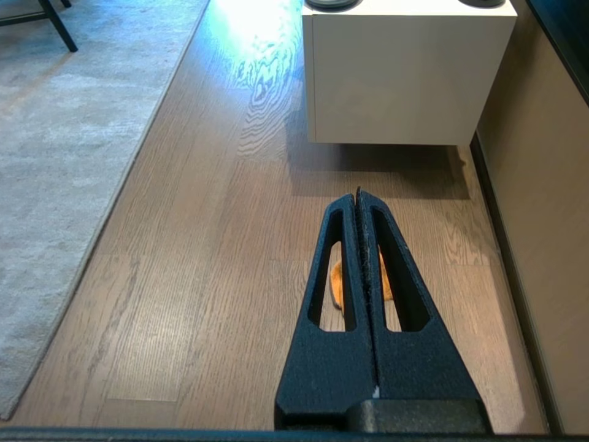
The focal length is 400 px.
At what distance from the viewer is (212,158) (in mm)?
1076

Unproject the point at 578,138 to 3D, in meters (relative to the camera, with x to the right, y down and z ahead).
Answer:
(0.441, -0.129, 0.576)

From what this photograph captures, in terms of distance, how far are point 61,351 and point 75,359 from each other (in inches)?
1.45

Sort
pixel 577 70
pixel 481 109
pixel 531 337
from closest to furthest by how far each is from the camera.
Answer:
pixel 577 70, pixel 531 337, pixel 481 109

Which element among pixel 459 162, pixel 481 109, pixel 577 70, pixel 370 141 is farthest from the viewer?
pixel 459 162

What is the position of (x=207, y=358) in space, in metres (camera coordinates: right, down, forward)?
(-0.161, 0.256, 0.745)

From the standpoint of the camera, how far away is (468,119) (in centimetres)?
84.1

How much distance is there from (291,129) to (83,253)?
611 millimetres

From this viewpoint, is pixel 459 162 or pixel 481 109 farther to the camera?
pixel 459 162

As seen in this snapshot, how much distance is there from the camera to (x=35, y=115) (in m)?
1.223

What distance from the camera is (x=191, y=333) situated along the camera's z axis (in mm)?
780

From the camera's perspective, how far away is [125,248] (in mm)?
912

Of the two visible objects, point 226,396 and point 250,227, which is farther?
point 250,227

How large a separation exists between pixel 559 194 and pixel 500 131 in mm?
279

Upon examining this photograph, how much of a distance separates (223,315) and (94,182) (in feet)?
1.717

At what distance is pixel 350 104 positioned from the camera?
836 mm

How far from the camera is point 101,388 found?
0.731 m

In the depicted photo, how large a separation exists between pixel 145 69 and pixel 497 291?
125.9 centimetres

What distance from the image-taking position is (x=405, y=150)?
1.057 m

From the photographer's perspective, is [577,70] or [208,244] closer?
[577,70]

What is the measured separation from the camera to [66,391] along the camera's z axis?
73.2 centimetres

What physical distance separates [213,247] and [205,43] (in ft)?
2.933

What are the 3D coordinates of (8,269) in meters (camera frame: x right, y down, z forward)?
(-0.619, 0.106, 0.891)
